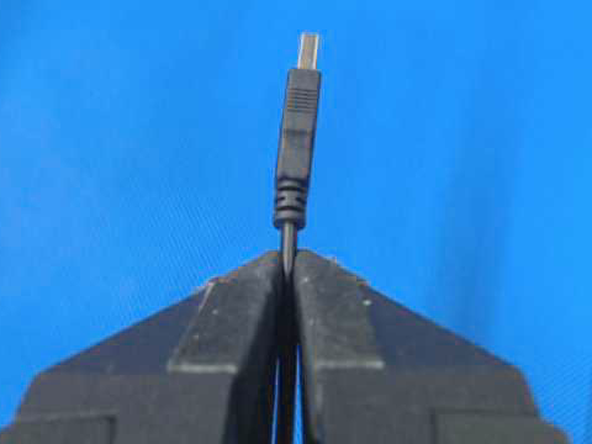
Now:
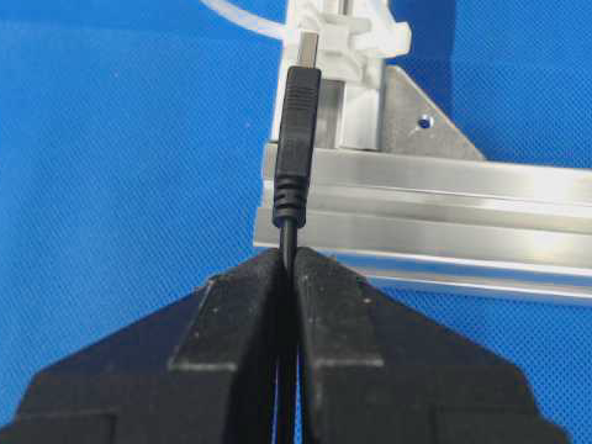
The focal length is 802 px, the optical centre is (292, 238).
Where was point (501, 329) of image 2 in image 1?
out of view
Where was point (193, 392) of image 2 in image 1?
on the gripper
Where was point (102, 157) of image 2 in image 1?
out of view
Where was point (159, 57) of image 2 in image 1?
out of view
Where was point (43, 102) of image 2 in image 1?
out of view
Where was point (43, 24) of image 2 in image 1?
out of view
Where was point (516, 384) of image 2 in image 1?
on the gripper
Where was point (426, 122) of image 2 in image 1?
out of view
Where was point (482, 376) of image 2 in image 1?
on the gripper
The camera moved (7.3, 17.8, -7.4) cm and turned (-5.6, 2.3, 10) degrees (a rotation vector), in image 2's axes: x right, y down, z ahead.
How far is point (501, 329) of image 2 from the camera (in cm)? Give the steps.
Same point in image 1: out of view, so can't triangulate
Estimated depth ~ 22.4 cm
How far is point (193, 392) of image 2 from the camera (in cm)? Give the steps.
Same point in image 1: it moves with the camera, so can't triangulate
Estimated depth ~ 7.8 cm
